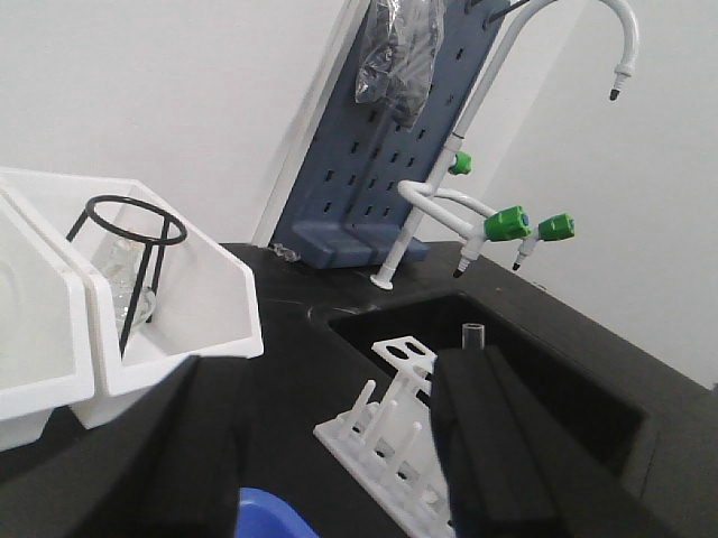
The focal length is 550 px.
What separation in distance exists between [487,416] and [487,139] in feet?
4.479

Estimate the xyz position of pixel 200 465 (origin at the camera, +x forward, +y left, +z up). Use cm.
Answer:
(8.0, 2.1, -3.1)

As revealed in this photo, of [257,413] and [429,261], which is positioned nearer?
[257,413]

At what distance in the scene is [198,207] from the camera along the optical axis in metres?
0.768

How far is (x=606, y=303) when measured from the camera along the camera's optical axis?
1374mm

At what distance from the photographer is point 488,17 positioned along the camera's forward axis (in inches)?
40.39

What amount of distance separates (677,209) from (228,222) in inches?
40.99

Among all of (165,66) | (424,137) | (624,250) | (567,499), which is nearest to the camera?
(567,499)

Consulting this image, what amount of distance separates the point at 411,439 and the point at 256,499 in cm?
14.6

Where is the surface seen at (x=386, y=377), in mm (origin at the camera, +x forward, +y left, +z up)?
(682, -51, -158)

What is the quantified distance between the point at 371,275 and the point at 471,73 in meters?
0.453

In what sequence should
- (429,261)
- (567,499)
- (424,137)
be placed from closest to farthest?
(567,499)
(424,137)
(429,261)

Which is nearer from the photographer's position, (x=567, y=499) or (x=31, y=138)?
(x=567, y=499)

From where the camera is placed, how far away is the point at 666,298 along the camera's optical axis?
1.305m

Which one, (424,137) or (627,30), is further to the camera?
(424,137)

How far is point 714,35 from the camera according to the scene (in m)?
1.230

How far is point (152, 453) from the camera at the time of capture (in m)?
0.079

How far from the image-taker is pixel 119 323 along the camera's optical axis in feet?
1.473

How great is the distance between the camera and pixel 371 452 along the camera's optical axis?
0.492 m

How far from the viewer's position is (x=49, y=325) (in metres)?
0.368

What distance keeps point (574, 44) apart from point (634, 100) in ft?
0.675

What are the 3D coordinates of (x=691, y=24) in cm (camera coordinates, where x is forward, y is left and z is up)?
(125.1, -77.8, 50.6)

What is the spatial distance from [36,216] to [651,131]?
51.69 inches
